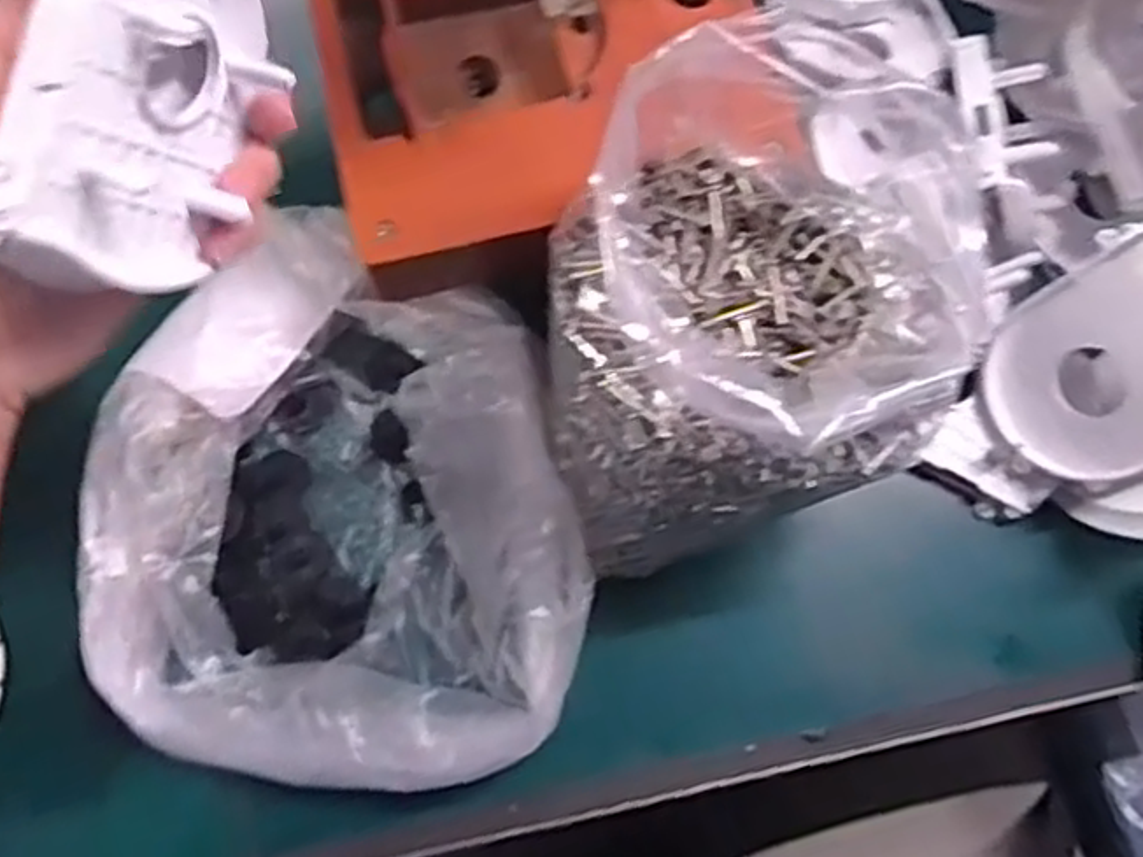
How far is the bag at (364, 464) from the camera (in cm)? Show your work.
Endpoints: (335, 210), (335, 789)
True span ≈ 19.3 cm
Span in pixels = 789 − 210 = 579 px
Focal length ≈ 1070 px
Distance from the camera = focal length × true span ÷ span in pixels = 1070 × 19.3 ÷ 579 = 35.7 cm
